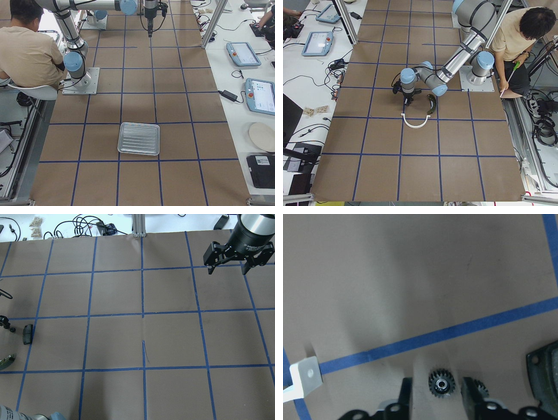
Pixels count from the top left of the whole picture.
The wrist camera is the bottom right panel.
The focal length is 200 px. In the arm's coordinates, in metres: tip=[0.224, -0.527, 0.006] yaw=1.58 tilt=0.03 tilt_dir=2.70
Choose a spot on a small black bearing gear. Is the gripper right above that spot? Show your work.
Small black bearing gear: at (442, 384)
Where the gripper would land: (436, 385)
Offset right in the image ≈ 0.005 m
Offset up in the image ≈ 0.000 m
Image right, in the arm's axes = (cos(yaw), sin(yaw)) = (cos(1.58), sin(1.58)) = (-0.009, 1.000)
Image up, in the arm's axes = (-sin(yaw), cos(yaw)) = (-1.000, -0.009)
Move = offset right × image right + offset up × image up = 0.005 × (-0.009, 1.000) + 0.000 × (-1.000, -0.009) = (0.000, 0.005) m
New position = tip + move = (0.224, -0.527) + (0.000, 0.005) = (0.224, -0.522) m
Length of the move = √(0.000² + 0.005²) = 0.005 m
Lined up (within 0.02 m)? 0.005 < 0.02, so yes
